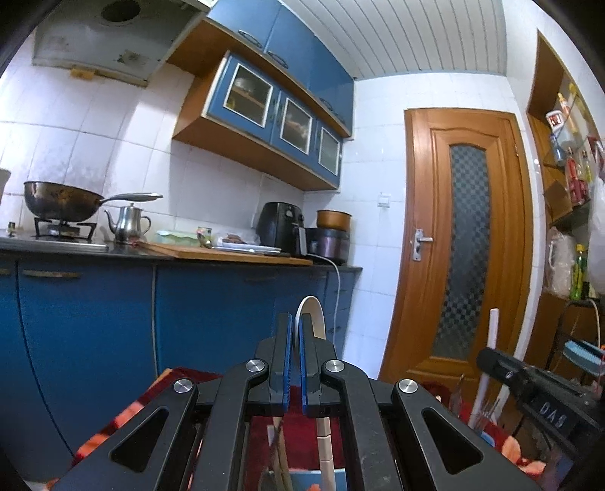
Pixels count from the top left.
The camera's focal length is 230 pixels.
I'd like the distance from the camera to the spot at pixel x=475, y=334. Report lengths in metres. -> In this image, the depth of the spot at pixel x=475, y=334 is roughly 0.999 m.
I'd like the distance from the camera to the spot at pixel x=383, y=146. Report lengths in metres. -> In this image, the depth of the spot at pixel x=383, y=146 is roughly 1.415 m.
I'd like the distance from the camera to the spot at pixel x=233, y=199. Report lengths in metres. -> In this image, the depth of the spot at pixel x=233, y=199 is roughly 1.262 m.
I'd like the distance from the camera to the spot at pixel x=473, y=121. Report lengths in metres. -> In this image, the depth of the spot at pixel x=473, y=121 is roughly 0.989 m.
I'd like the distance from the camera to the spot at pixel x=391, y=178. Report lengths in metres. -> In this image, the depth of the spot at pixel x=391, y=178 is roughly 1.384 m.
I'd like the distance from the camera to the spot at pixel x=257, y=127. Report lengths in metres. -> In this image, the depth of the spot at pixel x=257, y=127 is roughly 0.937 m.
